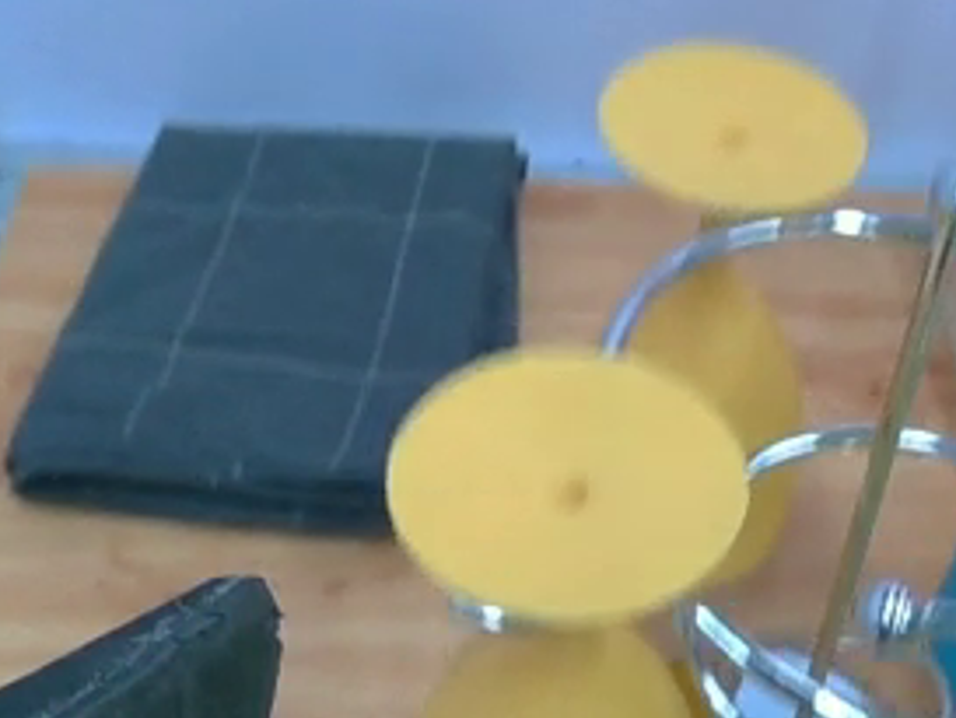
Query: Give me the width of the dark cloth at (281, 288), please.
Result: Something like 19.4 centimetres.
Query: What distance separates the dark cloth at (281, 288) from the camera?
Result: The camera is 62.8 centimetres from the dark cloth at (281, 288).
